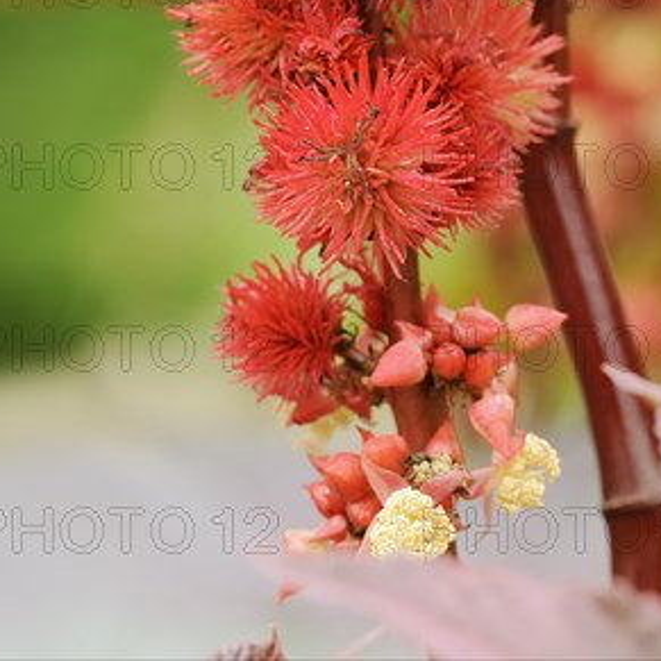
Find the true width of the pale yellow flower bud at (412, 528). Measure in cm. Number only.
Answer: 1.1
